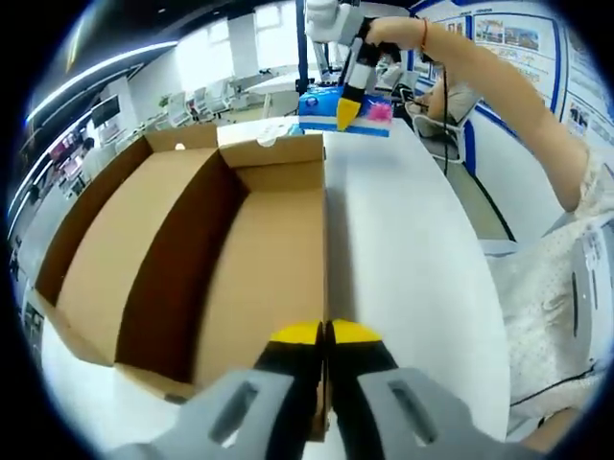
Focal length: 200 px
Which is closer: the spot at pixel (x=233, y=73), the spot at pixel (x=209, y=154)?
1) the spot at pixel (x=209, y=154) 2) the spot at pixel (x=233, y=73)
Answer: 1
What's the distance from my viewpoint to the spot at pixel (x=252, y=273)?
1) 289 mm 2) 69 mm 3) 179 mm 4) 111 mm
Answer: 3
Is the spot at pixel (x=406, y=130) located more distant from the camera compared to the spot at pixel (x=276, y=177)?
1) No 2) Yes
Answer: 2
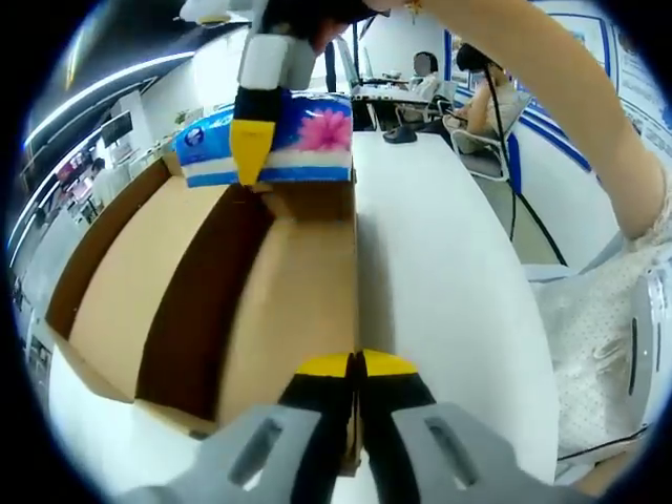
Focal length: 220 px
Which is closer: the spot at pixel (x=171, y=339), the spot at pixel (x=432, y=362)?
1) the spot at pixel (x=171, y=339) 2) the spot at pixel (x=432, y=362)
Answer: 1
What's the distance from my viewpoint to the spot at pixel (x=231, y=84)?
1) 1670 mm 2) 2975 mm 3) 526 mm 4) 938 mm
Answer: 2
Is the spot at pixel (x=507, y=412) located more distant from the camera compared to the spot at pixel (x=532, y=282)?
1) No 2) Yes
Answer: 1
